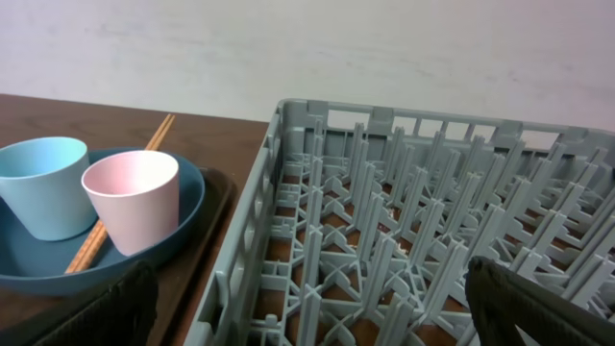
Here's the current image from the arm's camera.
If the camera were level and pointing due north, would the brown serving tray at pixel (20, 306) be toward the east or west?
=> west
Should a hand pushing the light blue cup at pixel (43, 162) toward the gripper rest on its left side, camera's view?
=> yes
